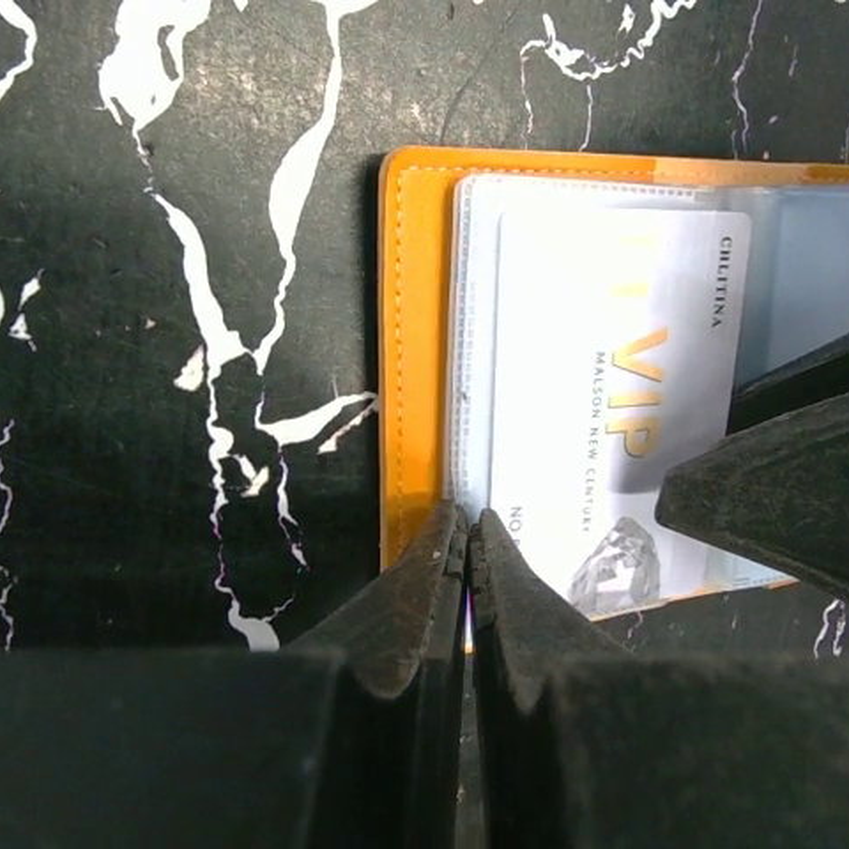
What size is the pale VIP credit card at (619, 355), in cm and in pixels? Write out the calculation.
Physical span: about 8.5 cm
Endpoints: (611, 611), (625, 208)
Span in the image = sqrt((625 - 611)^2 + (611 - 208)^2) = 403 px
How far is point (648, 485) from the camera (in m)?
0.162
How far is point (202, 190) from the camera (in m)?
0.125
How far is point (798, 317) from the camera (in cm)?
16.9
